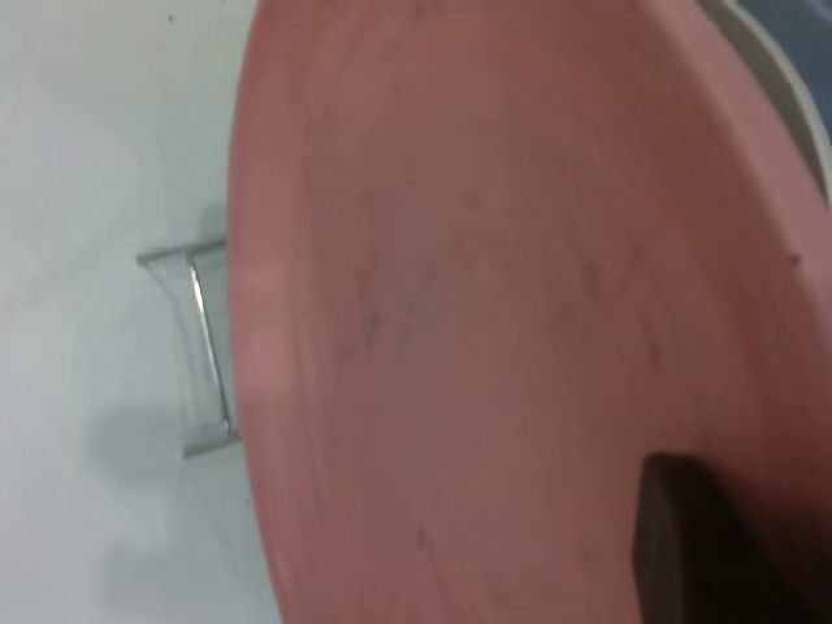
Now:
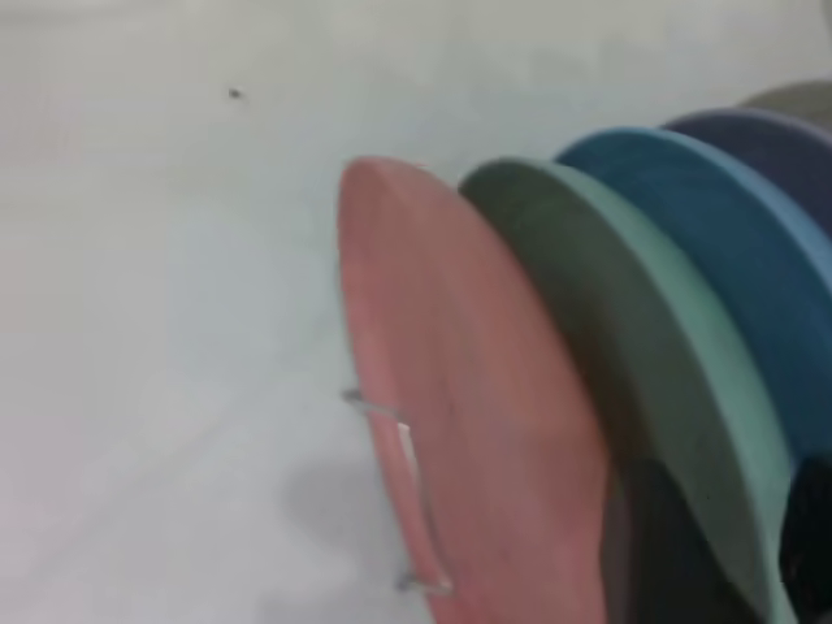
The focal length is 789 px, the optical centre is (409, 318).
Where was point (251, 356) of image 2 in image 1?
[49, 216]
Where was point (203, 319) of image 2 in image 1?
out of view
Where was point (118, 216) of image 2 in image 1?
out of view
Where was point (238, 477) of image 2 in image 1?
[31, 340]
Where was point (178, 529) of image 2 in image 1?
out of view
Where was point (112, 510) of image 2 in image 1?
out of view
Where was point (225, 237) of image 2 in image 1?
[23, 85]
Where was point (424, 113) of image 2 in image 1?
out of view
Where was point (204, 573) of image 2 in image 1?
out of view
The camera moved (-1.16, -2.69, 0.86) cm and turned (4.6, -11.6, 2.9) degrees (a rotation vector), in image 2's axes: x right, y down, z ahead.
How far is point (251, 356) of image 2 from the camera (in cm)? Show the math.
In image 1: (49, 216)
Lens distortion: small
Corrected for the turn = (49, 216) rotated by (-4.6, 11.6, -2.9) degrees = (227, 298)
Parallax in y = 298 - 356 = -58 px
Pixels from centre = 298 - 318 = -20 px
Depth = (focal length * move down - pixels from centre * move ahead) / parallax = (789 * (-2.69) - (-20) * 0.86) / (-58) = (-2122.41 - (-17.2)) / (-58) = -2105.21 / (-58) = 36.3 cm
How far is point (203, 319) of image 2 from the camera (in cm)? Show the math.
In image 1: out of view, so can't triangulate
Estimated depth ~ 36.0 cm
